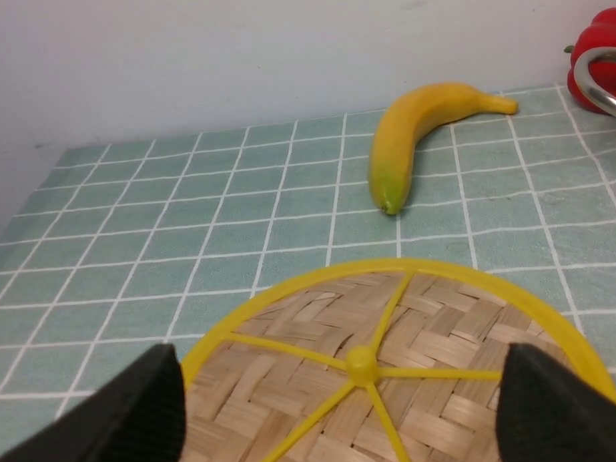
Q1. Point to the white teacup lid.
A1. Not in view

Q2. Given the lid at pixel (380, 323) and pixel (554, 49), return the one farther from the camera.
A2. Pixel (554, 49)

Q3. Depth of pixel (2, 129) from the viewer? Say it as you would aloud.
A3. Fifty-eight centimetres

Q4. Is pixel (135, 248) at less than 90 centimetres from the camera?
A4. Yes

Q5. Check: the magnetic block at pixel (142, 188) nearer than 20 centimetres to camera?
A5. No magnetic block visible

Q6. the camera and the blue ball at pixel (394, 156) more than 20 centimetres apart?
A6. Not in the image

